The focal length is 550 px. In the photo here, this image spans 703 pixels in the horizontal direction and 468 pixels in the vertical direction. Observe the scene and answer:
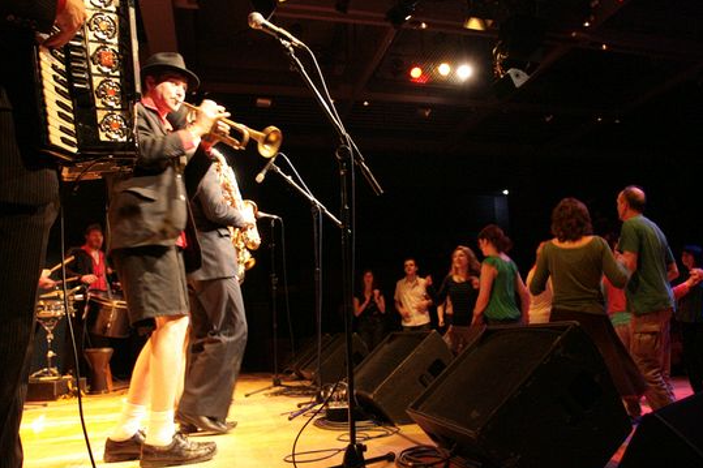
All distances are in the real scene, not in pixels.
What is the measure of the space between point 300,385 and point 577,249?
3.96 m

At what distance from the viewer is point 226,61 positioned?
7628mm

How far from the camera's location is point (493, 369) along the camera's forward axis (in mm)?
2462

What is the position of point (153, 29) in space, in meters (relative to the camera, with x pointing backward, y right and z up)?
(-6.26, -2.16, 2.24)

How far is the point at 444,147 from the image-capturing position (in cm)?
1084

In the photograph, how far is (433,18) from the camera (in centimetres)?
612

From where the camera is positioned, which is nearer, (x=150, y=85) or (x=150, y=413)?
(x=150, y=413)

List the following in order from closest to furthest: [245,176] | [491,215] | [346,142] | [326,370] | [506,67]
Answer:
[346,142]
[326,370]
[506,67]
[245,176]
[491,215]

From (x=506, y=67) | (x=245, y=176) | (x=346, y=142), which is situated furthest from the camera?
(x=245, y=176)

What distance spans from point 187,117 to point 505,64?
4.38 m

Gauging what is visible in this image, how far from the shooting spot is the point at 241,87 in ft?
25.8

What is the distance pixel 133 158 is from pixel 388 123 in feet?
27.2

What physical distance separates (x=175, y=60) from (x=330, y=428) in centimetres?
243

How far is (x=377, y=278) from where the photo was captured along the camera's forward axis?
11.3 meters

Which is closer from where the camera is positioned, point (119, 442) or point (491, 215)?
point (119, 442)

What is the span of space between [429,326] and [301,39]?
15.4 ft

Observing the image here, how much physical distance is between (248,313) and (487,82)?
5.72 meters

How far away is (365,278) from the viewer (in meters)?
9.69

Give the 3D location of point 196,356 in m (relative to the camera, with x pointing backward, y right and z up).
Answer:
(-3.50, -0.96, -0.77)

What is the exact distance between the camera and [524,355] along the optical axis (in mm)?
2362

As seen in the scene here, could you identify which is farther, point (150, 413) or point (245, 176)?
point (245, 176)

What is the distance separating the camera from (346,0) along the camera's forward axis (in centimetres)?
566

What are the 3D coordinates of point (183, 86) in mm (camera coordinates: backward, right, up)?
(-3154, -928, 816)
